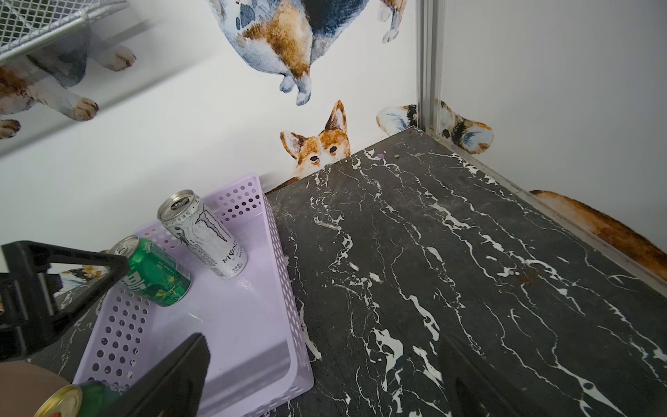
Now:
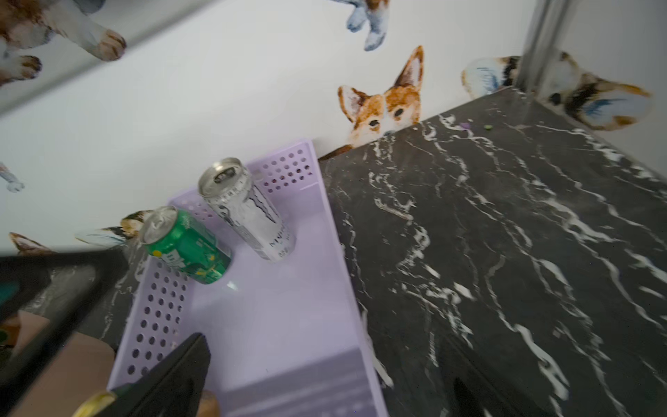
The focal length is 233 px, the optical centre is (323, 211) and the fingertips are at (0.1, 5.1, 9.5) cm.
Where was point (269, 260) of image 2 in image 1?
[224, 276]
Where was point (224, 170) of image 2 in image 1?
[179, 199]
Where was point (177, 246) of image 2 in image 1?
[138, 269]
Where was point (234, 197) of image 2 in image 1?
[187, 219]
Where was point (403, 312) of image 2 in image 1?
[331, 300]
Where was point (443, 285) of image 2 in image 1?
[361, 275]
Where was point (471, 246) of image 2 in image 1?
[381, 244]
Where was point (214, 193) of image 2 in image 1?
[171, 217]
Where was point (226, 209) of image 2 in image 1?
[181, 230]
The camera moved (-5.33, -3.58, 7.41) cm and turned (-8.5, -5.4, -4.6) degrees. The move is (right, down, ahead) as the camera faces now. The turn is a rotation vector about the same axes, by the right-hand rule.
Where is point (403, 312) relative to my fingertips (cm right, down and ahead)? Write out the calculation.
Match in image 1: (331, 300)
Lens distortion: small
Corrected for the turn = (331, 300) rotated by (8.5, 5.4, 4.6) degrees = (347, 264)
Shift in x = 347 - 403 = -56 px
Pixels from centre = 347 - 323 = 24 px
Depth = (focal length * move right - pixels from centre * move ahead) / shift = (233 * (-5.33) - 24 * 7.41) / (-56) = (-1241.89 - 177.84) / (-56) = -1419.73 / (-56) = 25.4 cm
Right of the camera ≈ 8.7 cm
Down from the camera ≈ 10.2 cm
Offset = (right, down, depth) - fingertips = (8.7, 10.2, 25.4) - (0.1, 5.1, 9.5) = (8.6, 5.1, 15.9) cm
Between the fingers? no
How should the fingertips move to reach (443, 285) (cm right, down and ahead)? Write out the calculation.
Match in image 1: (361, 275)
Lens distortion: small
Corrected for the turn = (361, 275) rotated by (8.5, 5.4, 4.6) degrees = (379, 244)
Shift in x = 379 - 443 = -64 px
Pixels from centre = 379 - 323 = 56 px
Depth = (focal length * move right - pixels from centre * move ahead) / shift = (233 * (-5.33) - 56 * 7.41) / (-64) = (-1241.89 - 414.96) / (-64) = -1656.85 / (-64) = 25.9 cm
Right of the camera ≈ 13.3 cm
Down from the camera ≈ 7.6 cm
Offset = (right, down, depth) - fingertips = (13.3, 7.6, 25.9) - (0.1, 5.1, 9.5) = (13.2, 2.5, 16.4) cm
Between the fingers? no
